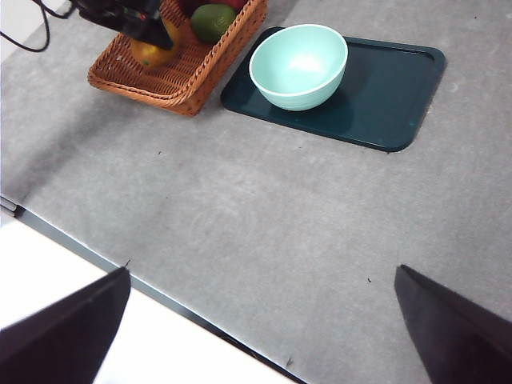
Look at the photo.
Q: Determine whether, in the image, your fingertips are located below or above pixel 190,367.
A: above
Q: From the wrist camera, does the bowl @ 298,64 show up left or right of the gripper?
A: right
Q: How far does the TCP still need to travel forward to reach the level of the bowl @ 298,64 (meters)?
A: 0.413
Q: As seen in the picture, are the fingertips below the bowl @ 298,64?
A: yes
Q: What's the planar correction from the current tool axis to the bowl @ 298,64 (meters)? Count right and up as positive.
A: 0.048, 0.055
